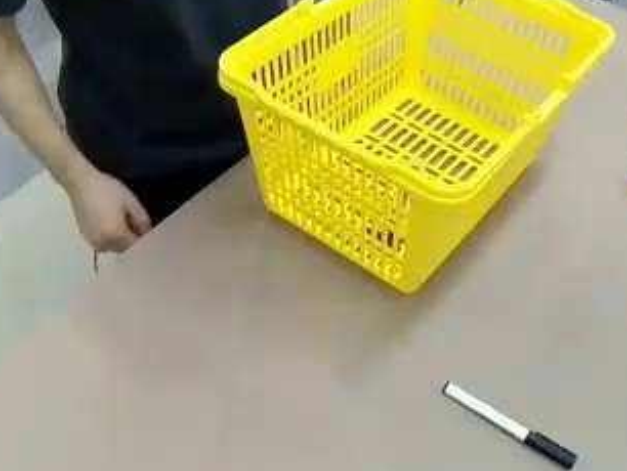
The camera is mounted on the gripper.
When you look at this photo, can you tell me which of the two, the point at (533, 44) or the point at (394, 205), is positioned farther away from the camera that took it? point at (533, 44)
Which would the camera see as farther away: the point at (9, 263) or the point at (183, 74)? point at (9, 263)
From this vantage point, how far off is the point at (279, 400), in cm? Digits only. 64
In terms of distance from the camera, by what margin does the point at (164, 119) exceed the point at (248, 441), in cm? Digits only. 29
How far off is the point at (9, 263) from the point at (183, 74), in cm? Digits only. 121
